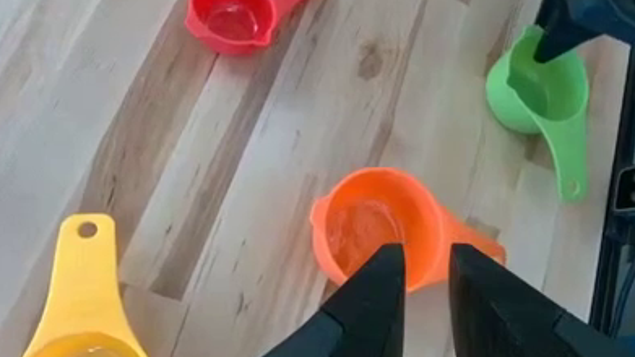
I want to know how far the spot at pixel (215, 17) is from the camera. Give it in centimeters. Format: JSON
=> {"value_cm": 39.7}
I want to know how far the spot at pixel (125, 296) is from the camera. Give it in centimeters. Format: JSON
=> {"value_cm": 35.1}
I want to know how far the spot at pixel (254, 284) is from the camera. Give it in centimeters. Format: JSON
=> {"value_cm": 37.0}
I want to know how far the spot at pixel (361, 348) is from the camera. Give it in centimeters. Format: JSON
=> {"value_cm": 6.4}
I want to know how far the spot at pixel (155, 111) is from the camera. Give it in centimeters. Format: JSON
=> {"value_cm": 38.4}
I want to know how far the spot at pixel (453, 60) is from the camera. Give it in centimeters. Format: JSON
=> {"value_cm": 45.3}
